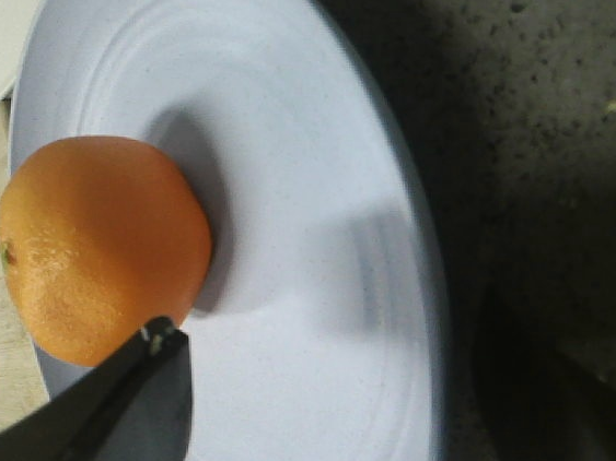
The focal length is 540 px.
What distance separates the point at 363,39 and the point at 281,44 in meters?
0.022

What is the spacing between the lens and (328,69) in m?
0.131

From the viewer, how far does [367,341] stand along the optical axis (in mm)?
148

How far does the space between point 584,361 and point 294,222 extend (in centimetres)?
8.5

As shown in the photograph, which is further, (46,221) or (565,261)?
(46,221)

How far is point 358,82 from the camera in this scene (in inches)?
4.22

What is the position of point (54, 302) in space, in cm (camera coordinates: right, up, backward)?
(-7.3, -2.0, -15.8)

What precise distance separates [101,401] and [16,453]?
1.4cm

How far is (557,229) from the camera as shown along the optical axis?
0.115m

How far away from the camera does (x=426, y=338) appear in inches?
4.61

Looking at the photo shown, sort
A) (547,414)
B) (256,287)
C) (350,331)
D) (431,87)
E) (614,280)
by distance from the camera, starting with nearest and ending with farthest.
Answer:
1. (547,414)
2. (614,280)
3. (431,87)
4. (350,331)
5. (256,287)

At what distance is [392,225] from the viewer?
0.130m

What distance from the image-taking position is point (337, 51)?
4.33 inches

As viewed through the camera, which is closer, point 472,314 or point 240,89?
point 472,314

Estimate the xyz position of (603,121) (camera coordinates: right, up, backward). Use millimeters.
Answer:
(58, 22, -106)

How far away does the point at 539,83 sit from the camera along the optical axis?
113 mm

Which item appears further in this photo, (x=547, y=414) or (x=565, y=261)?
(x=565, y=261)

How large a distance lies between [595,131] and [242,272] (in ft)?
0.388

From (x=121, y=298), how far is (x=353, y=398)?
7.2 cm

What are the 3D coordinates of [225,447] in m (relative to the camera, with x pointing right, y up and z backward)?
(-0.030, -0.079, -0.203)

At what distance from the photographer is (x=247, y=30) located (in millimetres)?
153

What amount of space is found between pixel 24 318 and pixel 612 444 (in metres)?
0.156

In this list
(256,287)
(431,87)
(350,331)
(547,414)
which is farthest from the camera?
(256,287)
